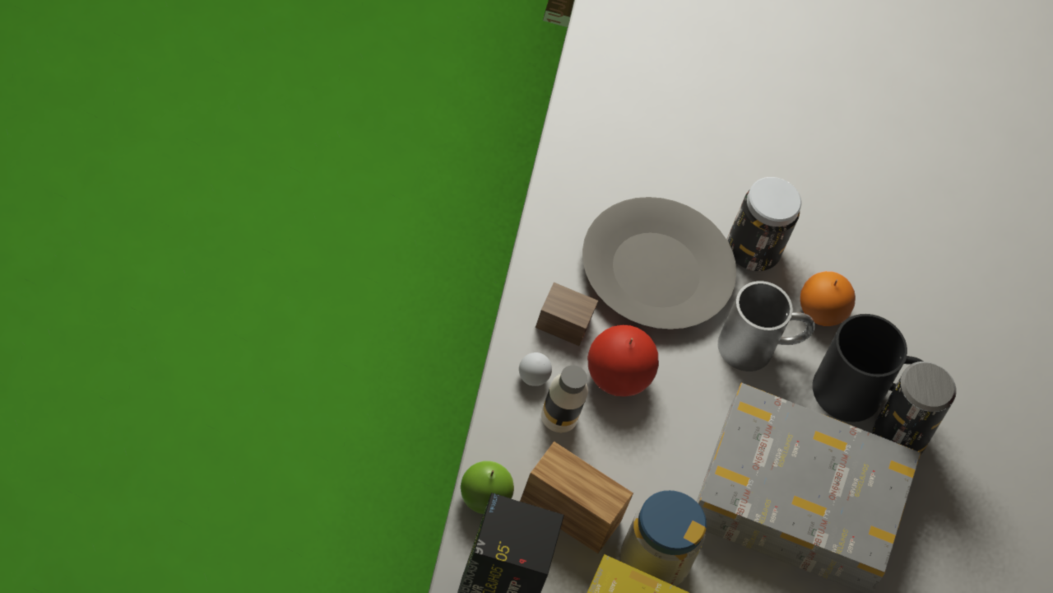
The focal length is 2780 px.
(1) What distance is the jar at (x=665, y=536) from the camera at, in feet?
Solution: Roughly 9.9 ft from the viewpoint.
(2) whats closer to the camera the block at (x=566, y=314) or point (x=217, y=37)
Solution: The block at (x=566, y=314), it seems.
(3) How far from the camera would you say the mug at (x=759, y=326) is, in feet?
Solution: About 10.5 ft.
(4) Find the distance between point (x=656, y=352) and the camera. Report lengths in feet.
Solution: I'd say 10.5 ft.
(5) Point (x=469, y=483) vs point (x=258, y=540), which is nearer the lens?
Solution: Closer: point (x=469, y=483)
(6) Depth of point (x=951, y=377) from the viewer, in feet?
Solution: It's about 10.4 ft away.
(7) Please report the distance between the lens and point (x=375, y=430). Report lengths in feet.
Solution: Depth: 13.9 ft.
